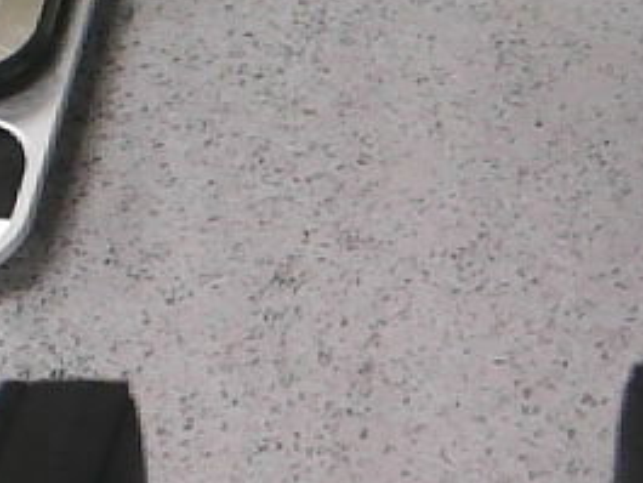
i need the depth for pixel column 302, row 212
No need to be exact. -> Its depth is about 35 cm.
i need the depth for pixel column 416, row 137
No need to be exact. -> Its depth is about 36 cm.
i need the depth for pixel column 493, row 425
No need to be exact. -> Its depth is about 31 cm.
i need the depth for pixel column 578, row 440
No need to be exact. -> Its depth is about 30 cm.
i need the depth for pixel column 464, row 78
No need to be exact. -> Its depth is about 37 cm.
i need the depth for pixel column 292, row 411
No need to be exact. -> Its depth is about 31 cm.
